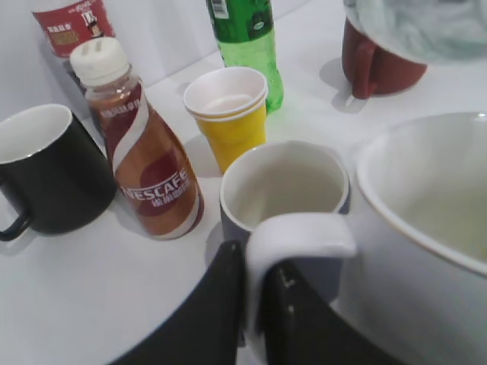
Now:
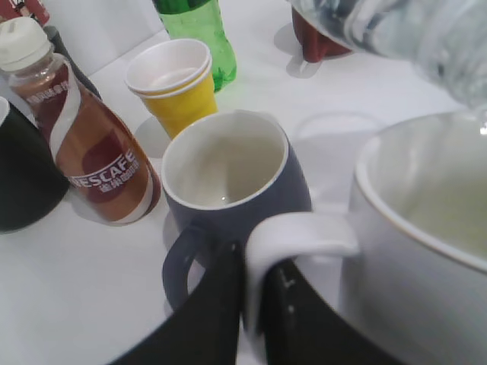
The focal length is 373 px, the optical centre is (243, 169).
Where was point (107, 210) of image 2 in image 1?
[152, 224]
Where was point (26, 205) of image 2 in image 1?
[75, 211]
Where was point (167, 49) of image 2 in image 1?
[225, 75]
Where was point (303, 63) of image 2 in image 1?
[350, 98]
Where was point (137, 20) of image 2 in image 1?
[189, 43]
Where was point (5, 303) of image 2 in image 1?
[47, 304]
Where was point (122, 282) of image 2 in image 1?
[162, 297]
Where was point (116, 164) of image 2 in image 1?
[170, 181]
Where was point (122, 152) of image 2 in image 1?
[177, 170]
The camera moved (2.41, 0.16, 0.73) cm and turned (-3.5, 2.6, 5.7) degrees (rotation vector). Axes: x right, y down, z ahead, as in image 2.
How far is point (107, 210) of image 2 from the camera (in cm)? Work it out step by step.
In image 1: (152, 224)
Lens distortion: small
Corrected for the turn = (152, 224) rotated by (3.5, -2.6, -5.7) degrees = (140, 211)
Disparity in x = 140 - 107 = 33 px
Pixels from centre = 140 - 243 = -103 px
Depth = (focal length × move right - pixels from centre × move ahead) / disparity = (373 × 2.41 - (-103) × 0.73) / 33 = (898.93 - (-75.19)) / 33 = 974.12 / 33 = 29.5 cm
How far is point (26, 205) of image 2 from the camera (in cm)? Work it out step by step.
In image 1: (75, 211)
Lens distortion: small
Corrected for the turn = (75, 211) rotated by (3.5, -2.6, -5.7) degrees = (59, 206)
Disparity in x = 59 - 26 = 33 px
Pixels from centre = 59 - 243 = -184 px
Depth = (focal length × move right - pixels from centre × move ahead) / disparity = (373 × 2.41 - (-184) × 0.73) / 33 = (898.93 - (-134.32)) / 33 = 1033.25 / 33 = 31.3 cm
